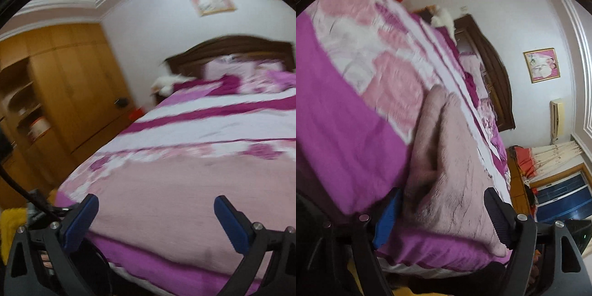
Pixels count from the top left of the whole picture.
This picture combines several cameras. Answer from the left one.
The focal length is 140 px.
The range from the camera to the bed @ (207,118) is 52 cm.
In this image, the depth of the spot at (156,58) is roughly 197 cm.
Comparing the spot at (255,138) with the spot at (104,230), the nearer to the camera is the spot at (104,230).
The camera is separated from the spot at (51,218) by 20 cm.
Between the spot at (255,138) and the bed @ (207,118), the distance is 25 cm.
